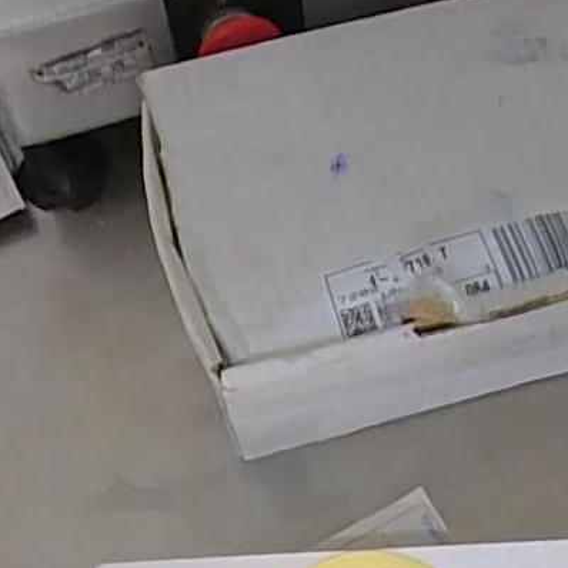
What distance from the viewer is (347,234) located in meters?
0.292

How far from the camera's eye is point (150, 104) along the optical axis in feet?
1.042

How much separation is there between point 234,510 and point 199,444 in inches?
1.30

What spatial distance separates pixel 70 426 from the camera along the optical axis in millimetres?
359

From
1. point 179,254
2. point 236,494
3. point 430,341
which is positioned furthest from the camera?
point 236,494

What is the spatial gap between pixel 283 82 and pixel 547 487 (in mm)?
200

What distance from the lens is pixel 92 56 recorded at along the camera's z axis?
34.5 cm

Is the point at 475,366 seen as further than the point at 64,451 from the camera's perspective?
No

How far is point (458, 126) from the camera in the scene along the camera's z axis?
1.003 ft

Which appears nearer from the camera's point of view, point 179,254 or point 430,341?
point 430,341

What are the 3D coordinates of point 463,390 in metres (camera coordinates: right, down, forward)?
(0.076, 0.045, 0.334)

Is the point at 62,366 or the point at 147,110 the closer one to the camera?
the point at 147,110

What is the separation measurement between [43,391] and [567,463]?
0.766 ft

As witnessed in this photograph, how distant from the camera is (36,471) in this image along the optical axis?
350 mm

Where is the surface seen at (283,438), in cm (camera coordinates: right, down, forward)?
(0.0, 6.4, 33.0)

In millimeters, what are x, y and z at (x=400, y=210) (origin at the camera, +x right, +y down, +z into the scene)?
(43, -27, 293)

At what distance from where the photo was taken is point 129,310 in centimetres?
37.9

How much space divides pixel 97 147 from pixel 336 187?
0.151m

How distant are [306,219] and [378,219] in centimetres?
2.7

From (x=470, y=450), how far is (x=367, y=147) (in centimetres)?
13.6

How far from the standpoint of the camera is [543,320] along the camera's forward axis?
0.918ft

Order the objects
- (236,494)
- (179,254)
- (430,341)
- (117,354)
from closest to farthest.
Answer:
1. (430,341)
2. (179,254)
3. (236,494)
4. (117,354)

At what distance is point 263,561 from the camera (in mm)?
306
